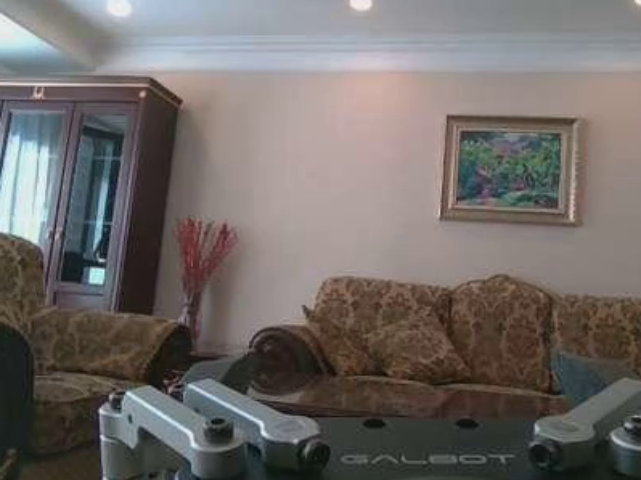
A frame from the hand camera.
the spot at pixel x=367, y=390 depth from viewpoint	2.09 metres.
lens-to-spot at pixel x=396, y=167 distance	3.83 metres.
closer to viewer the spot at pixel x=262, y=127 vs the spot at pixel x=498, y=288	The spot at pixel x=498, y=288.
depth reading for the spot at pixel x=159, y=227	4.12 metres.
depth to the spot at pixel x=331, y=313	3.46 metres.
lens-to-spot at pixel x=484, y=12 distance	3.49 metres.
